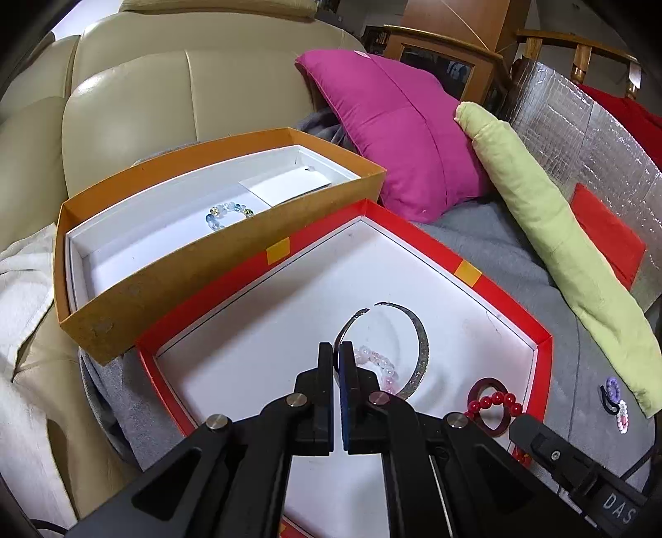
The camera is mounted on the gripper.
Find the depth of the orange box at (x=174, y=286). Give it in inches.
6.1 in.
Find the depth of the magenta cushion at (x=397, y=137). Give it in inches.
12.3 in.
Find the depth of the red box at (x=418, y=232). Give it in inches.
9.9 in.
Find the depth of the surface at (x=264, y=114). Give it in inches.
14.1 in.
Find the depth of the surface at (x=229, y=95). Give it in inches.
12.0 in.
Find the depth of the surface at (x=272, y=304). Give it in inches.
7.8 in.
